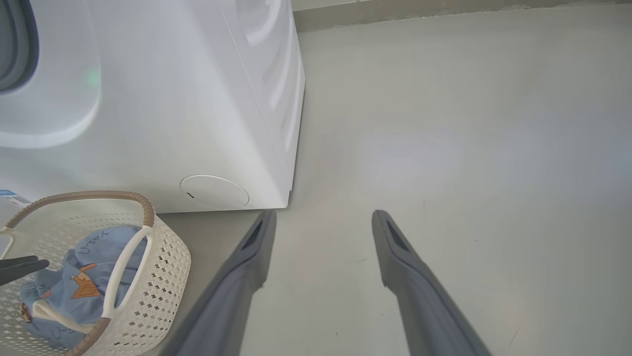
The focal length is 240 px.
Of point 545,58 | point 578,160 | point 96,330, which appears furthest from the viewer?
point 545,58

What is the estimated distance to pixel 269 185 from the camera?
0.370m

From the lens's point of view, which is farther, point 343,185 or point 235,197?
point 343,185

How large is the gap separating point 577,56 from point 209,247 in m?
0.962

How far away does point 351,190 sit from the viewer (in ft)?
1.466

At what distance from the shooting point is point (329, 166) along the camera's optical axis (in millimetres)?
488

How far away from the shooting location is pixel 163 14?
178mm

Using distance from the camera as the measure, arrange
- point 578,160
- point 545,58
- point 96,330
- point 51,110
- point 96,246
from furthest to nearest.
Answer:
point 545,58 > point 578,160 > point 96,246 > point 51,110 > point 96,330

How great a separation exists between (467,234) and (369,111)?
327 millimetres

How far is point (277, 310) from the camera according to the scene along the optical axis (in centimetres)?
34.9

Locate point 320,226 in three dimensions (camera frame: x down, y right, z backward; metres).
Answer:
(0.086, 0.007, -0.415)

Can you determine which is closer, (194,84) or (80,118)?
(194,84)

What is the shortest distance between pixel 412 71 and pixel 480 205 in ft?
1.307

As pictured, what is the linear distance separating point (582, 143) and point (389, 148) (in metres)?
0.352

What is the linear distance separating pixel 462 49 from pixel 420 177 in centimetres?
46.0

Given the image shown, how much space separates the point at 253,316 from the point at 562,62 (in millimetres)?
878

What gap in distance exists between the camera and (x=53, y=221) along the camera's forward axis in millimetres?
385

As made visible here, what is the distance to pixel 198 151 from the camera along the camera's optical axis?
12.14 inches

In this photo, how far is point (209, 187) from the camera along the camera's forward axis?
14.90 inches

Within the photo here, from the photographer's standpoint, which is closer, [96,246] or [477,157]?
[96,246]

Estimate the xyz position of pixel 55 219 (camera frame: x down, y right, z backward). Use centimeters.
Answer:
(7.2, -44.0, -38.5)

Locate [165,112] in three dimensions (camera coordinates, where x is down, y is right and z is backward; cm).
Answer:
(-6.8, -16.3, -25.7)

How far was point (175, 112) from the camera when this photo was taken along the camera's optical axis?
0.842 ft
